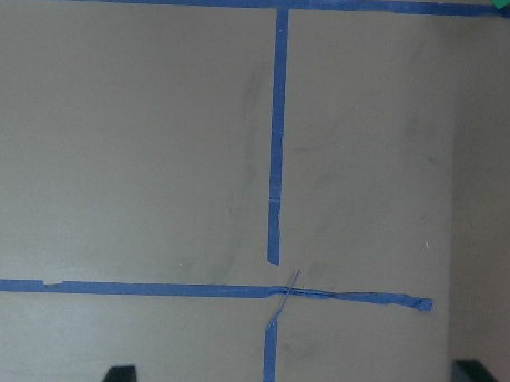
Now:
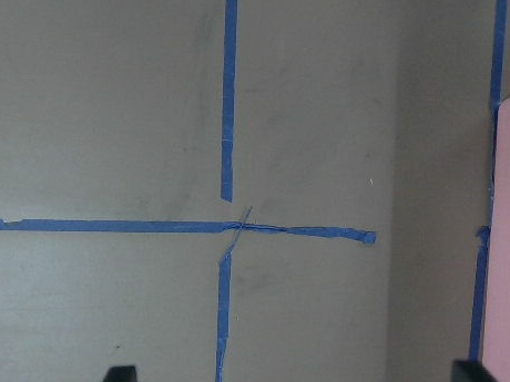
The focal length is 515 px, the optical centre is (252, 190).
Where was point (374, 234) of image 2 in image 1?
[430, 301]
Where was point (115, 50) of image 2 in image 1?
[162, 109]
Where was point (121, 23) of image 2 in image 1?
[168, 82]
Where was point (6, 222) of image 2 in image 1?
[46, 283]
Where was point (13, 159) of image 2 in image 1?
[56, 220]
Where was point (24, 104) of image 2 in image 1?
[69, 164]
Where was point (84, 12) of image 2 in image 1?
[131, 72]
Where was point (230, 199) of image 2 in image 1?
[277, 262]
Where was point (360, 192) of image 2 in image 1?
[415, 255]
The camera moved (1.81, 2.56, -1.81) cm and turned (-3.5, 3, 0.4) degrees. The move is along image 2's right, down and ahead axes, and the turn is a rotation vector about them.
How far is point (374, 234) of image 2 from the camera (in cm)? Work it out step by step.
Same point in image 1: (430, 301)
Lens distortion: small
Corrected for the turn = (430, 301) rotated by (3.5, -3, -0.4) degrees = (399, 266)
Parallax in y = 266 - 234 = 32 px
Pixels from centre = 266 - 190 = 76 px
Depth = (focal length × move down - pixels from centre × move ahead) / parallax = (515 × 2.56 - 76 × (-1.81)) / 32 = (1318.4 - (-137.56)) / 32 = 1455.96 / 32 = 45.5 cm
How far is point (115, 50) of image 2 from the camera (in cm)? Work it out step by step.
Same point in image 1: (162, 109)
Lens distortion: small
Corrected for the turn = (162, 109) rotated by (3.5, -3, -0.4) degrees = (132, 76)
Parallax in y = 76 - 50 = 26 px
Pixels from centre = 76 - 190 = -114 px
Depth = (focal length × move down - pixels from centre × move ahead) / parallax = (515 × 2.56 - (-114) × (-1.81)) / 26 = (1318.4 - 206.34) / 26 = 1112.06 / 26 = 42.8 cm
